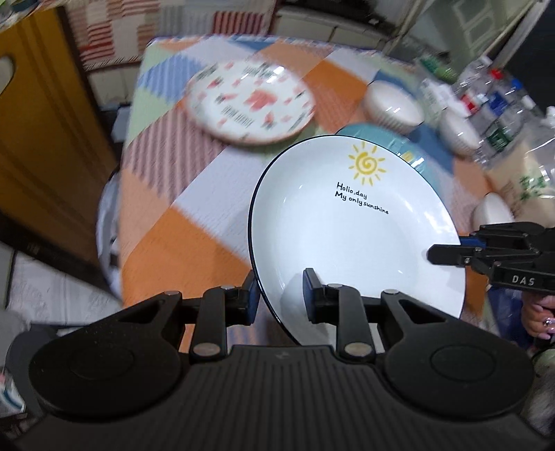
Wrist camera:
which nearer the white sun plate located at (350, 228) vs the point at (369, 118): the white sun plate located at (350, 228)
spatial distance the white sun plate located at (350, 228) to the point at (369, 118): 0.326 metres
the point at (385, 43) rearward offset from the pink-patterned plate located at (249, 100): 0.874 metres
